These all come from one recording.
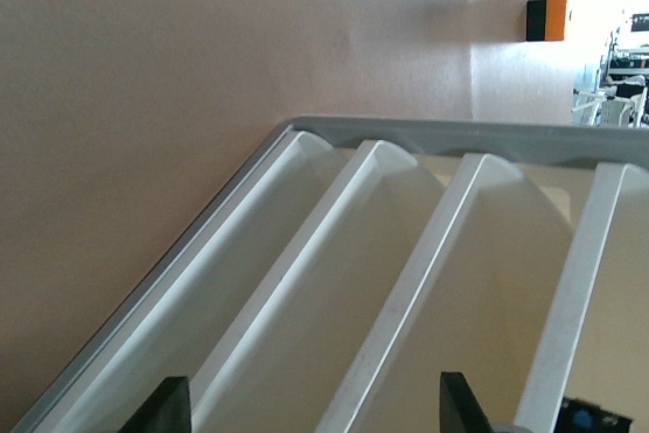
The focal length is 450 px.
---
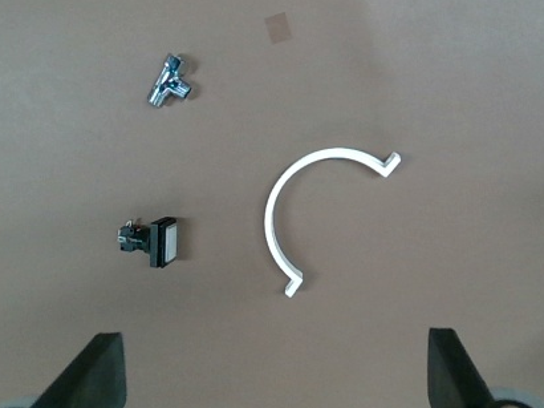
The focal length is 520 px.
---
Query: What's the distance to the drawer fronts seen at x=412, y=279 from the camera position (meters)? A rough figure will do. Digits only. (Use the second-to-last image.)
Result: 0.21
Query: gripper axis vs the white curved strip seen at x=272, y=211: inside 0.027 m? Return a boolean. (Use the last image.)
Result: false
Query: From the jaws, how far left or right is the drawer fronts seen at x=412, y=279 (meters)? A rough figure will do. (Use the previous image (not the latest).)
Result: right: 0.04
